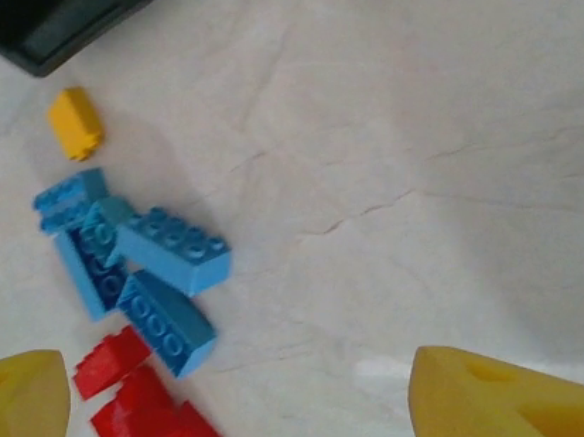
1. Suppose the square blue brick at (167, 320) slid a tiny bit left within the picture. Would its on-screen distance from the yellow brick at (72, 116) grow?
No
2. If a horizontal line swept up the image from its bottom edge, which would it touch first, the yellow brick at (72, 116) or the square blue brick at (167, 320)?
The square blue brick
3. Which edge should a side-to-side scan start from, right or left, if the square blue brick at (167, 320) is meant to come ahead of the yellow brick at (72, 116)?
Right
